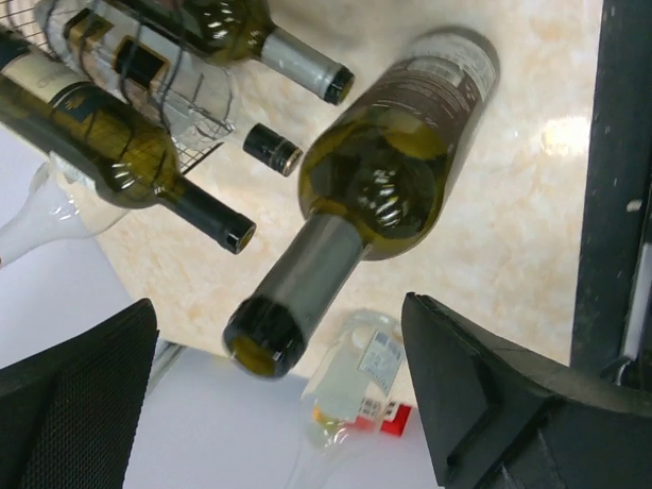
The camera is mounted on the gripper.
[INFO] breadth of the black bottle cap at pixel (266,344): 27 millimeters
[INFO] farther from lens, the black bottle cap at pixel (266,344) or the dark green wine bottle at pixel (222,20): the dark green wine bottle
